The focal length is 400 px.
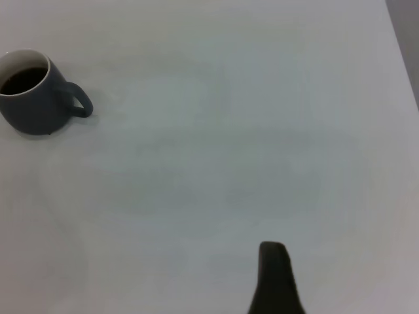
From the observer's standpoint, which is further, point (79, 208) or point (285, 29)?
point (285, 29)

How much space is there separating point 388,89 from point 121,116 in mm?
396

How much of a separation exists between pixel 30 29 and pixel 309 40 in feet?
1.481

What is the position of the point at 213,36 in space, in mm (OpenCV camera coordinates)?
(13, -201, 649)

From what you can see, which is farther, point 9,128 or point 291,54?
point 291,54

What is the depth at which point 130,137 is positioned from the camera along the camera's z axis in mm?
555

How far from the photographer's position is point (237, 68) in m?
0.617

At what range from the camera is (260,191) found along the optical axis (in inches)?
20.30

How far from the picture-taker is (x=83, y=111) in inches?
22.02

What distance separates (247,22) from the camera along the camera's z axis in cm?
66.5

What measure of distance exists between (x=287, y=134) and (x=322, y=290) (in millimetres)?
212

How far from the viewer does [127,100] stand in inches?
23.08

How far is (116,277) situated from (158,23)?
41.3cm

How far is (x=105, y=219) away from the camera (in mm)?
497

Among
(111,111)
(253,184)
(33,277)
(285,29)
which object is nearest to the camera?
(33,277)

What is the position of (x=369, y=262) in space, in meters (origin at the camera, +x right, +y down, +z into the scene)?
(0.192, 0.120, 0.471)

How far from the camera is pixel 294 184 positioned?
520 millimetres
